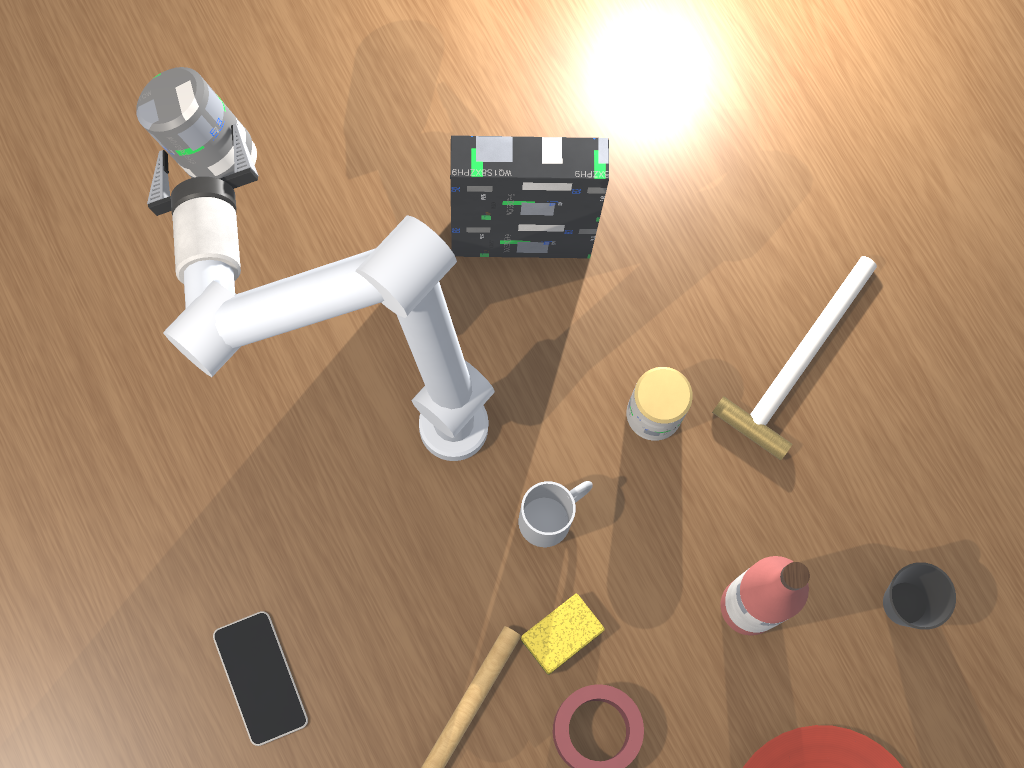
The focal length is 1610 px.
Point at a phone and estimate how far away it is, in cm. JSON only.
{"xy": [260, 678], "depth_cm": 203.7}
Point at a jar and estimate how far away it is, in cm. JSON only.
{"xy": [191, 123], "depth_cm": 175.8}
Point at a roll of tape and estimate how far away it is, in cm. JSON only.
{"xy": [623, 708], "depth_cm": 200.2}
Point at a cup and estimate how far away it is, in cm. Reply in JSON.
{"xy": [920, 597], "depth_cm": 209.2}
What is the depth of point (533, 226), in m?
2.074
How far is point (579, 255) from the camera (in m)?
2.185
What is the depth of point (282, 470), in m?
2.112
